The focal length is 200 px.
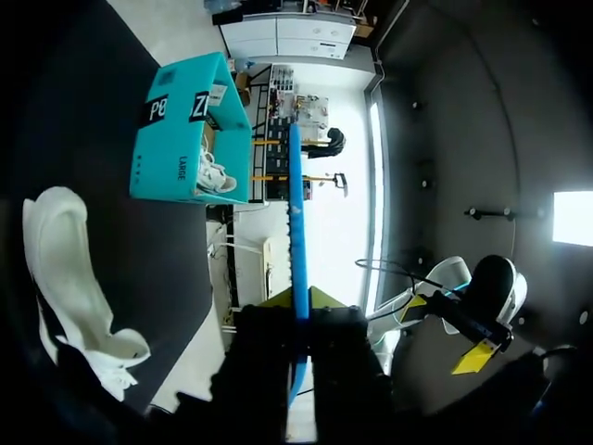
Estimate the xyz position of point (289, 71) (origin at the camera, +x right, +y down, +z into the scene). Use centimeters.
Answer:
(-23.6, -246.6, 267.0)

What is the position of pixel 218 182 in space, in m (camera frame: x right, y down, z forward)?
(-0.224, -0.089, 0.474)

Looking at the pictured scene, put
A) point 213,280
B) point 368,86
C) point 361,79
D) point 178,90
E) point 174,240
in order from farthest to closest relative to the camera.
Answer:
point 368,86 → point 361,79 → point 213,280 → point 174,240 → point 178,90

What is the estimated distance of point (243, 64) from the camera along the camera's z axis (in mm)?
2194

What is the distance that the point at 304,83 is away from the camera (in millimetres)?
3162

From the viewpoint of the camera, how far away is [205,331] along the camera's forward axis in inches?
75.49

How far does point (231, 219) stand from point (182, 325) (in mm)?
2899

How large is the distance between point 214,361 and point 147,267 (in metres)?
2.69

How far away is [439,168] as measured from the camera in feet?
8.19

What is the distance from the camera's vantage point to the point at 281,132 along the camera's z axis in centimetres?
267.9

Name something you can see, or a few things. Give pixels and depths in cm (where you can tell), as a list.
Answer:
- teal shoebox (176, 139): 24.8 cm
- blue insole (296, 222)
- dark counter (74, 111)
- white shoe (69, 269)

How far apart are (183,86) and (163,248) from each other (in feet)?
1.15

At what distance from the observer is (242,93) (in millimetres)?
2583

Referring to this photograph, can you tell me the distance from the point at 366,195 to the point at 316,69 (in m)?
2.43

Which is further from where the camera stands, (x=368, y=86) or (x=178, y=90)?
(x=368, y=86)

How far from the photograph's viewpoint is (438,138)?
2419 millimetres

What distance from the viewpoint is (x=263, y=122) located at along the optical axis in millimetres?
2637

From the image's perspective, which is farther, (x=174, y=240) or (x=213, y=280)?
(x=213, y=280)
